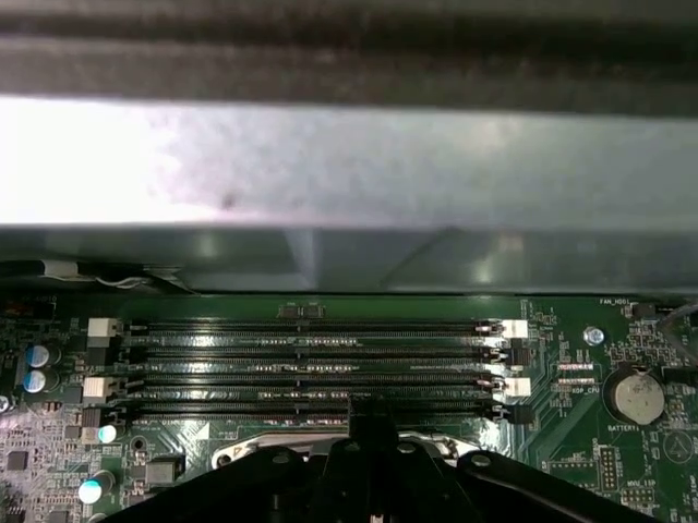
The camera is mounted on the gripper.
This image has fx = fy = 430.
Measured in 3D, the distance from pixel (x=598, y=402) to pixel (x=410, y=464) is 110 mm.
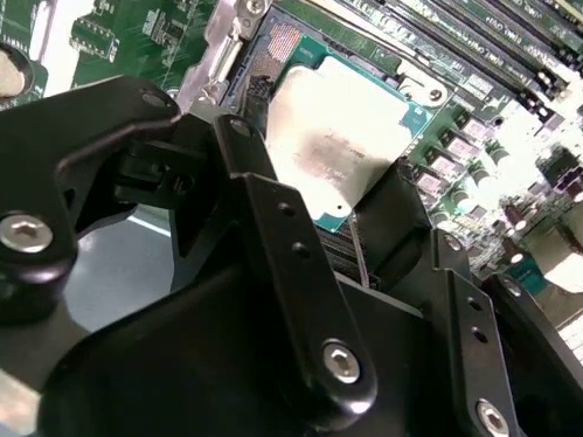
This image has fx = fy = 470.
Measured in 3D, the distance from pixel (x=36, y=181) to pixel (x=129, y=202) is 35 mm.
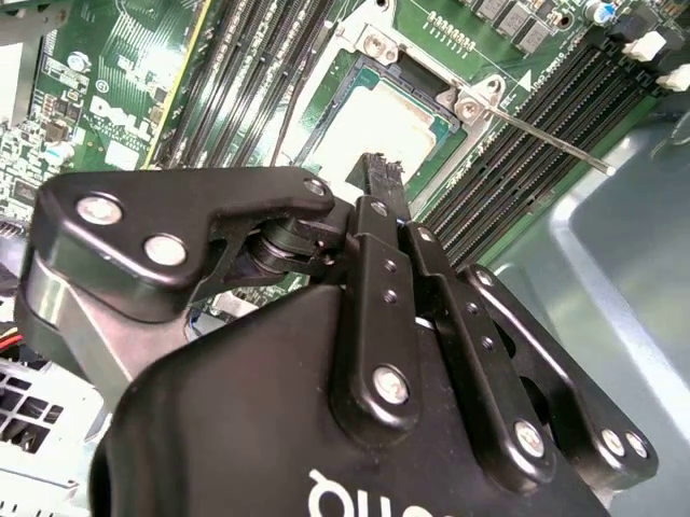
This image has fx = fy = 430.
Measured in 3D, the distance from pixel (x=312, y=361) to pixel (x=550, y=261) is 161 mm.
